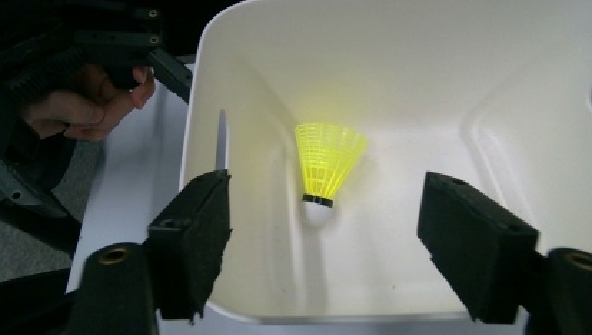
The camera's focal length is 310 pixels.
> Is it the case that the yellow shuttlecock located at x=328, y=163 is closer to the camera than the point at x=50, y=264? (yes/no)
yes
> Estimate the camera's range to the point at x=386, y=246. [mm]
259 mm
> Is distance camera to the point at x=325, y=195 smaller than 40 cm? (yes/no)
yes
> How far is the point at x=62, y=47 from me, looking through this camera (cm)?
18.5 cm
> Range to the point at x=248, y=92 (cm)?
24.0 cm
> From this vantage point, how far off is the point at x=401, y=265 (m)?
0.251 m
